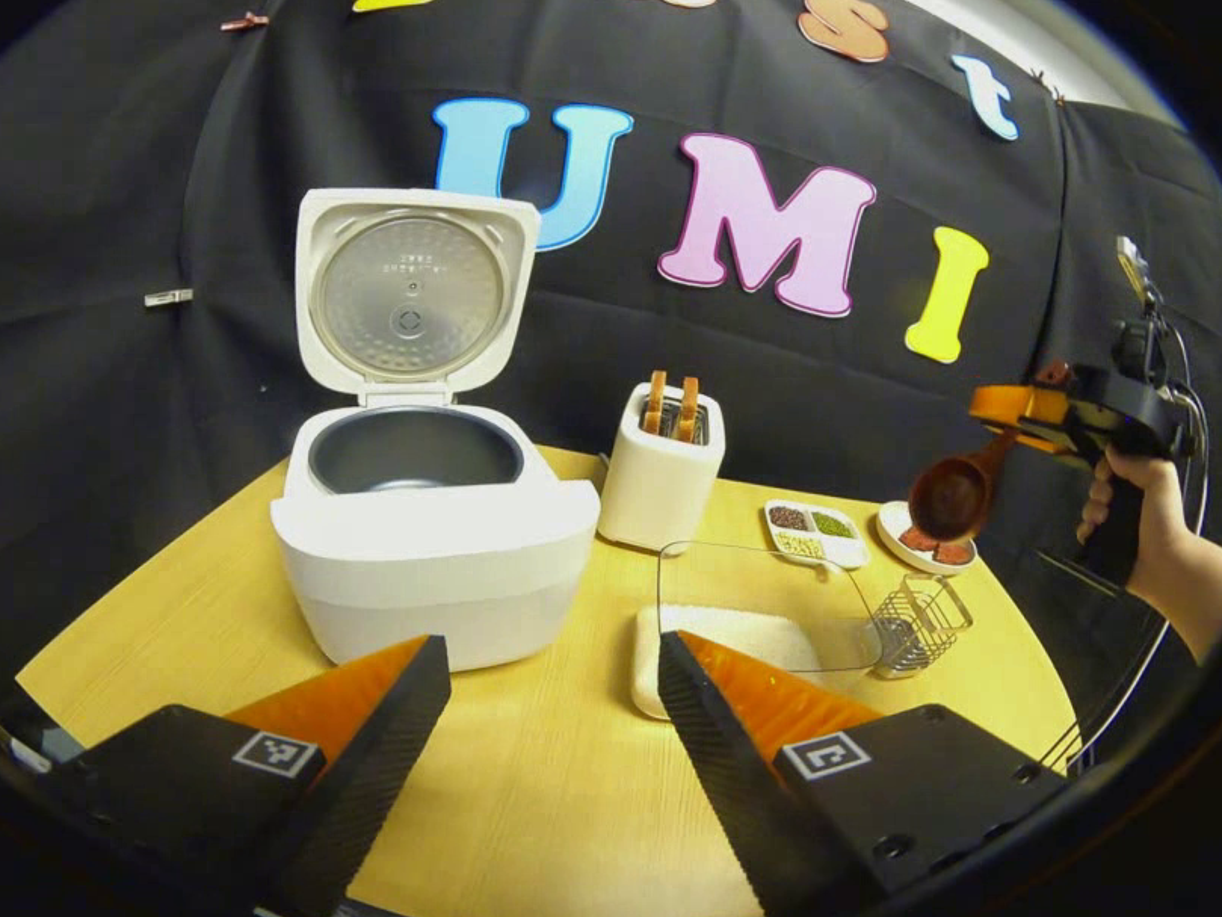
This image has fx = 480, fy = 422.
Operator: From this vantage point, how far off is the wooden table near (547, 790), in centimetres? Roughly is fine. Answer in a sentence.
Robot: The wooden table near (547, 790) sits 26 cm from the camera.
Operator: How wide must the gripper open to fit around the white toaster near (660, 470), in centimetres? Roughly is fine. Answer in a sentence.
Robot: Width-wise, the white toaster near (660, 470) comes in at 12 cm.
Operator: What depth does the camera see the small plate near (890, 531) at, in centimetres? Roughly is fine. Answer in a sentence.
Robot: The distance between the lens and the small plate near (890, 531) is 61 cm.
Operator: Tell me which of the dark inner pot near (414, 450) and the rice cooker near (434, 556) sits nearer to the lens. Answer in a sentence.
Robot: Of the rice cooker near (434, 556) and the dark inner pot near (414, 450), the one nearer the lens is the rice cooker.
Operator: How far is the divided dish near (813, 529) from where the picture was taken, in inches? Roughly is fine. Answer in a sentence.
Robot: The divided dish near (813, 529) appears at a camera distance of 25 in.
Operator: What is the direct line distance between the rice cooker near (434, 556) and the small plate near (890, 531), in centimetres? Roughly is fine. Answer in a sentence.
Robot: The rice cooker near (434, 556) and the small plate near (890, 531) are 71 cm apart.
